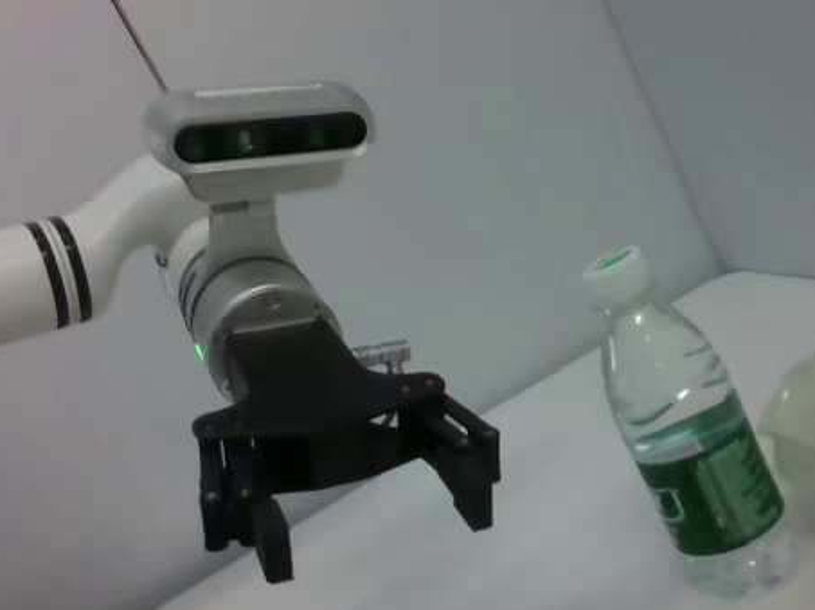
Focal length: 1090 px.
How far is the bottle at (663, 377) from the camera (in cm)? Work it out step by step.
Actual span ≈ 18.0 cm
Opposite edges: (610, 254), (756, 592)
Span in the image = √((756 − 610)² + (592 − 254)²) = 368 px
Distance from the camera = focal length × actual span / span in the image = 1090 × 18.0 / 368 = 53.3 cm
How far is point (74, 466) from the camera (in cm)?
86.3
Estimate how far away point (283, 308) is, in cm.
47.4
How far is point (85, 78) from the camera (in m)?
0.838
